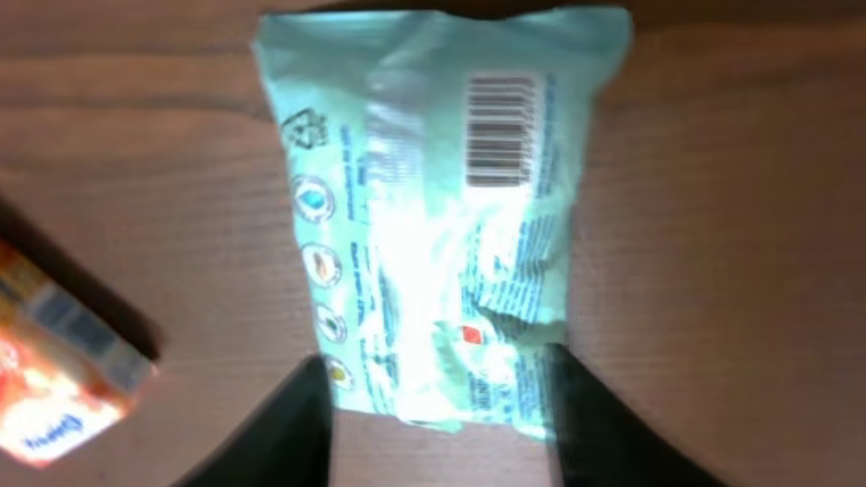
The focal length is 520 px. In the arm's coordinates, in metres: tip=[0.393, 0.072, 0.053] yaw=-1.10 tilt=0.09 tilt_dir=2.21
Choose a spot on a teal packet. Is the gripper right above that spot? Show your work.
Teal packet: pixel (432, 102)
Spot straight below the gripper: (434, 311)
Gap right in the image ≈ -0.001 m
Gap up in the image ≈ 0.047 m
Image right, in the arm's axes = (cos(yaw), sin(yaw)) = (cos(-1.10), sin(-1.10)) = (0.454, -0.891)
Image up, in the arm's axes = (-sin(yaw), cos(yaw)) = (0.891, 0.454)
Move = gap right · image right + gap up · image up = -0.001 · (0.454, -0.891) + 0.047 · (0.891, 0.454) = (0.041, 0.022) m
Target = tip + move = (0.393, 0.072) + (0.041, 0.022) = (0.434, 0.094) m
Length of the move = √(0.041² + 0.022²) = 0.047 m
Lined up (within 0.02 m)? 0.047 ≥ 0.02, so no
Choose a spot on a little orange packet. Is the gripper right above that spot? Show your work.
Little orange packet: pixel (34, 371)
Spot straight below the gripper: (434, 311)
Gap right in the image ≈ -0.126 m
Gap up in the image ≈ -0.045 m
Image right, in the arm's axes = (cos(yaw), sin(yaw)) = (cos(-1.10), sin(-1.10)) = (0.454, -0.891)
Image up, in the arm's axes = (-sin(yaw), cos(yaw)) = (0.891, 0.454)
Move = gap right · image right + gap up · image up = -0.126 · (0.454, -0.891) + (-0.045) · (0.891, 0.454) = (-0.097, 0.092) m
Target = tip + move = (0.393, 0.072) + (-0.097, 0.092) = (0.296, 0.164) m
Length of the move = √((-0.097)² + 0.092²) = 0.134 m
Lined up (within 0.02 m)? 0.134 ≥ 0.02, so no
